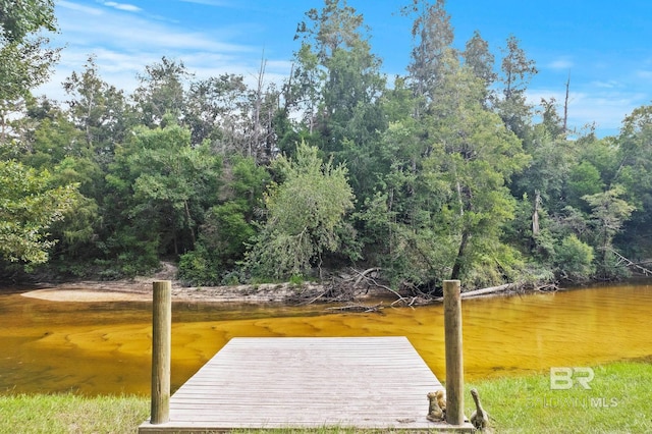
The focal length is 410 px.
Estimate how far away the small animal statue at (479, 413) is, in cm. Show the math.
Opposite edges: (470, 390), (486, 429)
Physical size ≈ 36.4 cm
Apparent size = √((486 - 470)² + (429 - 390)²) = 42 px
Depth = focal length × physical size / apparent size = 410 × 36.4 / 42 = 355.3 cm
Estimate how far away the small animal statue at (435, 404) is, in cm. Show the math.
Opposite edges: (436, 390), (436, 421)
Physical size ≈ 27.3 cm
Apparent size = 421 - 390 = 31 px
Depth = focal length × physical size / apparent size = 410 × 27.3 / 31 = 361.1 cm
